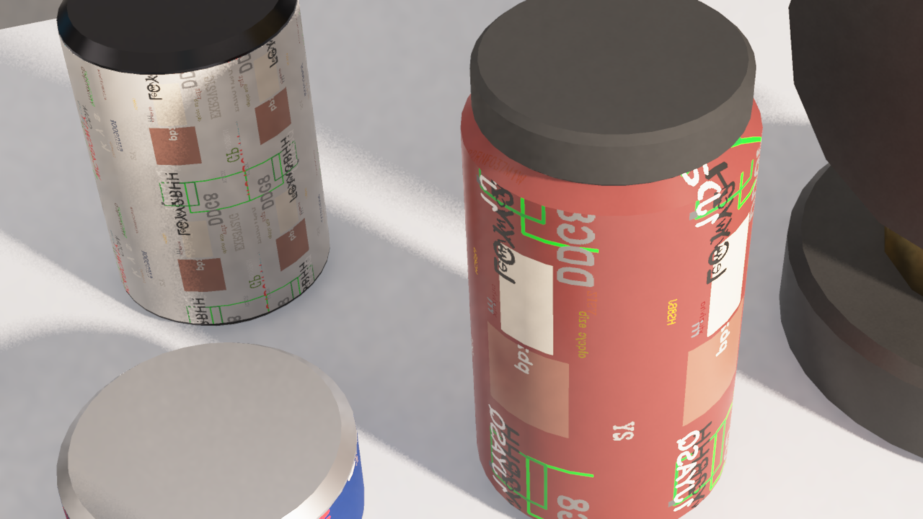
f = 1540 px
[request] Which is the more distant of point x=23, y=16 and the jar at x=608, y=251?
[reply] Point x=23, y=16 is further away.
[request] Please report the distance between the lens and point x=31, y=308. (in inches)
[reply] 20.9 in from the camera.
[request] Compute the depth of the can at x=201, y=151 in camera coordinates. (in inches)
[reply] Its depth is about 18.4 in.
[request] depth of point x=696, y=325
(in inches)
[reply] 15.4 in from the camera.
[request] Quick check: how far is point x=696, y=325 from point x=31, y=308? (in inches)
[reply] I'd say 9.8 in.
[request] What's the straight distance from point x=910, y=399 over to the can at x=201, y=151? (in inches)
[reply] That's roughly 8.8 in.
